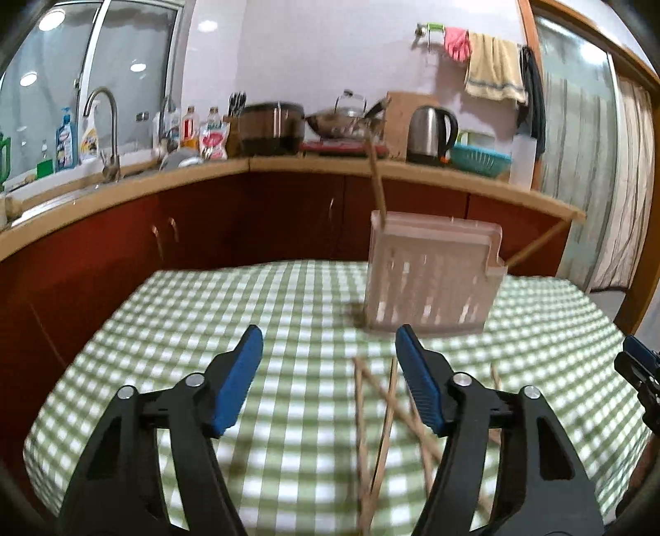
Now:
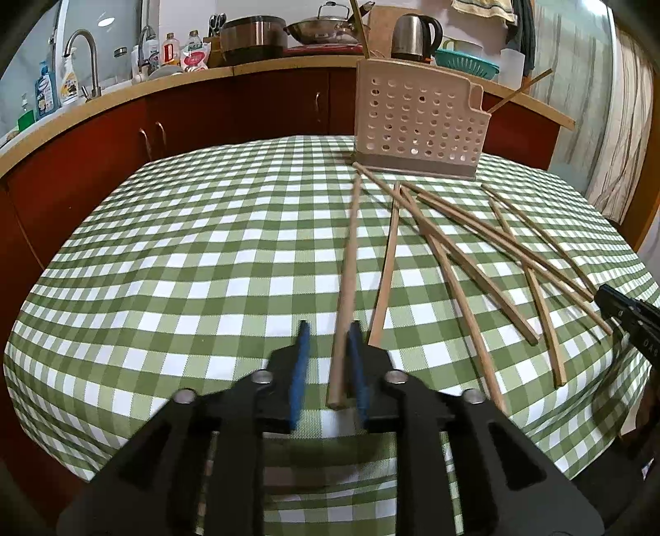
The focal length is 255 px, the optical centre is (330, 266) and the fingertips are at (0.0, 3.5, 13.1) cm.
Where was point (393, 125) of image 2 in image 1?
[405, 296]
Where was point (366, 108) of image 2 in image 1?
[380, 280]
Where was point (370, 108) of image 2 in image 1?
[383, 280]
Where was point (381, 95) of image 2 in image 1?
[395, 268]
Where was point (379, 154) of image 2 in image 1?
[388, 325]
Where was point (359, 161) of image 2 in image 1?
[367, 328]
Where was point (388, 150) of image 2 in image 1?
[397, 320]
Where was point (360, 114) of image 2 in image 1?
[373, 285]
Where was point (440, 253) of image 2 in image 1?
[427, 460]
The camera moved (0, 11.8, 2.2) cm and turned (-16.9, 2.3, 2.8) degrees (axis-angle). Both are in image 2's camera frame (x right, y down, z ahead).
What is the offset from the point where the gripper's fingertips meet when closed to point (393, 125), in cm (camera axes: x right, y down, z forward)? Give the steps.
Same point in image 1: (405, 296)
Lens distortion: too large to triangulate
Depth ≈ 27.0 cm
Right of the camera ≈ 7.7 cm
Down from the camera ≈ -17.2 cm
Offset = (right, down, depth) - fingertips = (7.7, -17.2, 27.0) - (0.0, 3.5, 13.1) = (7.7, -20.7, 13.9) cm
Is that point where the fingertips would close? no
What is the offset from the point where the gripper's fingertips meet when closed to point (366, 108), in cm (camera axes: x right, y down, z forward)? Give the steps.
Same point in image 1: (380, 280)
Lens distortion: too large to triangulate
Depth ≈ 25.9 cm
Right of the camera ≈ 4.3 cm
Down from the camera ≈ -18.8 cm
Offset = (right, down, depth) - fingertips = (4.3, -18.8, 25.9) - (0.0, 3.5, 13.1) = (4.3, -22.3, 12.8) cm
Is that point where the fingertips would close? no
